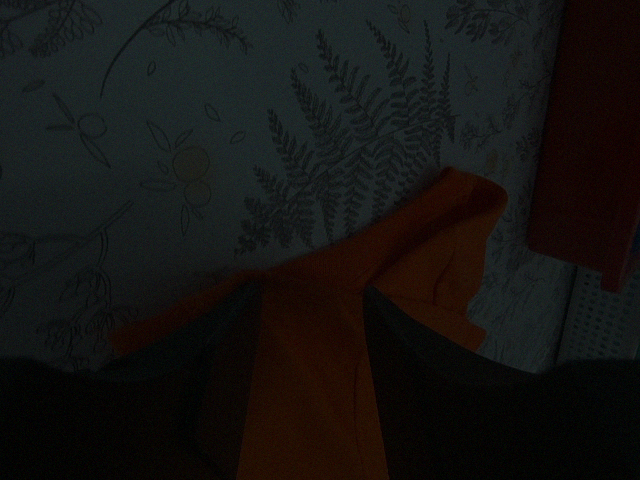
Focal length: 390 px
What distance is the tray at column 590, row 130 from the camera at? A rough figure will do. about 295 millimetres
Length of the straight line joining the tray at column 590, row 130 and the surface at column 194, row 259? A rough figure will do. about 313 millimetres
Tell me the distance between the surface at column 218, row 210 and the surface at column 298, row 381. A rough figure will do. about 82 millimetres
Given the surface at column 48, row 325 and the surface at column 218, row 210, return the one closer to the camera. the surface at column 48, row 325
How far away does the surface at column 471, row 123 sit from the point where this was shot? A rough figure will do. about 242 millimetres
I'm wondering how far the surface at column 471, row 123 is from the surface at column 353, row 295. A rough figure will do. about 142 millimetres
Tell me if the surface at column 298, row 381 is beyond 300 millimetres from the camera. no
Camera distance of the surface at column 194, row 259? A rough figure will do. about 136 millimetres
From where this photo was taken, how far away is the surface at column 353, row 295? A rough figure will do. about 178 millimetres
